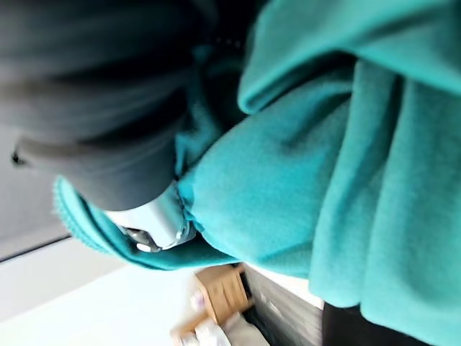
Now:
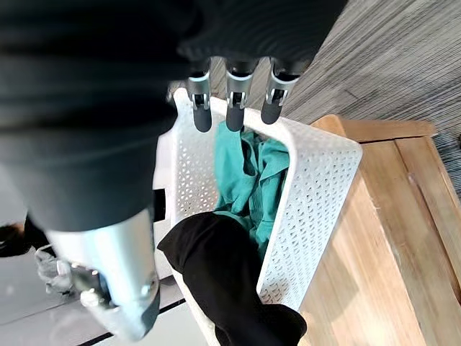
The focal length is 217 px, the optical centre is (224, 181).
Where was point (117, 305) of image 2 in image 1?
moved
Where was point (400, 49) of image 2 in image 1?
out of view
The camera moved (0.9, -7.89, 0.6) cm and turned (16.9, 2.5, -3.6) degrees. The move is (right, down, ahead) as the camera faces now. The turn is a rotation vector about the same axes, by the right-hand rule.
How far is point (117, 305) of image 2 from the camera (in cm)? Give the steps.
Same point in image 1: it moved, so can't triangulate
Depth by eye: about 12.2 cm
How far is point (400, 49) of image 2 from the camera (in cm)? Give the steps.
Same point in image 1: out of view, so can't triangulate
Depth by eye: about 66.2 cm
